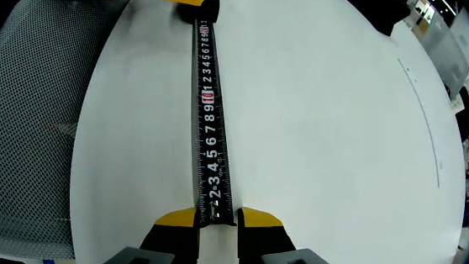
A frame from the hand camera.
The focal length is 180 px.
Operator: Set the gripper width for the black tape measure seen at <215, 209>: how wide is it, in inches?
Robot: Close to 0.9 in.
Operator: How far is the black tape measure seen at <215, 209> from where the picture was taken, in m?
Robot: Estimated at 0.108 m.
